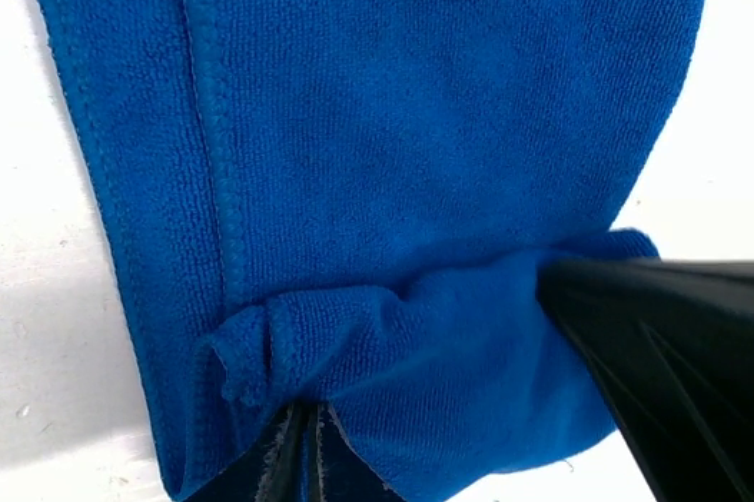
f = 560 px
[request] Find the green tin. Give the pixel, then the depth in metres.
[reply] There isn't a green tin in this view.
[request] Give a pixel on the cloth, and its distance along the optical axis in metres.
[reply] (415, 156), 0.144 m
